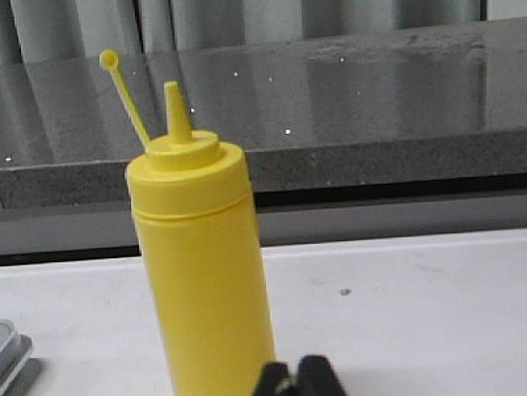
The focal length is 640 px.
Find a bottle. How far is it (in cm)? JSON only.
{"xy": [189, 186], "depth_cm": 30.6}
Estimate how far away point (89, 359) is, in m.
0.469
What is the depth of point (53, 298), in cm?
55.6
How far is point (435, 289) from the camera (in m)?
0.508
